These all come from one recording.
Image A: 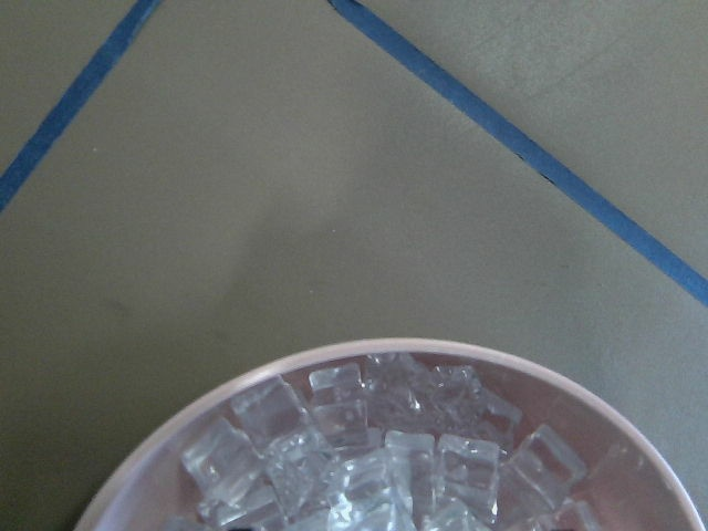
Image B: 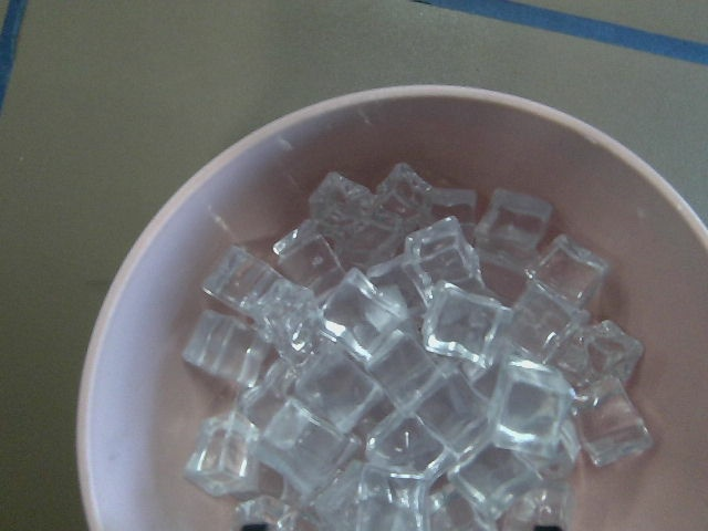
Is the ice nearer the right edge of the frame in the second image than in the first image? yes
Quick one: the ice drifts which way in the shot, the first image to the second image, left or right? right
